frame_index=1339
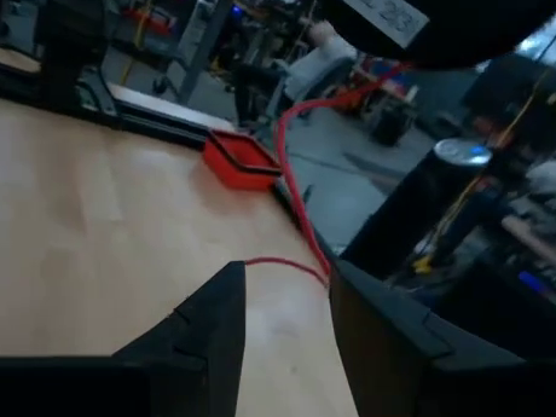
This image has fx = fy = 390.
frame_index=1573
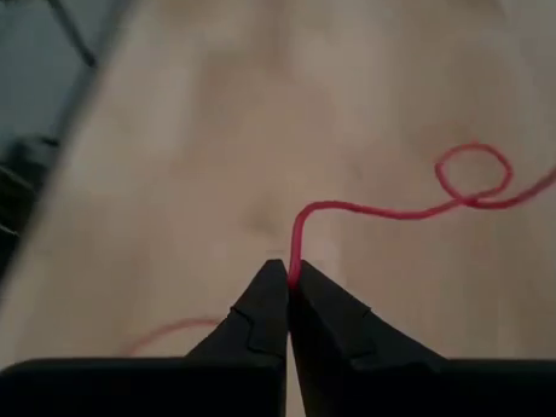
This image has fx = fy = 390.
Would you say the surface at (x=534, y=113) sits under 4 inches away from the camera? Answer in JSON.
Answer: {"estimate": false}
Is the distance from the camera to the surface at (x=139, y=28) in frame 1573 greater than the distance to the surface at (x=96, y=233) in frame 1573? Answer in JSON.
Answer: {"estimate": true}
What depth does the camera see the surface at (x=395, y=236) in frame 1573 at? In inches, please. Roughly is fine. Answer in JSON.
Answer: {"estimate_in": 9}
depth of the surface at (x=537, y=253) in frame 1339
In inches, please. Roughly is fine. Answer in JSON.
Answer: {"estimate_in": 84}
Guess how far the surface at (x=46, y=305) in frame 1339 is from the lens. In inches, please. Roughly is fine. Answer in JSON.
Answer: {"estimate_in": 12}
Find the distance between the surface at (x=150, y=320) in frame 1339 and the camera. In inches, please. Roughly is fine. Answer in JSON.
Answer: {"estimate_in": 14}
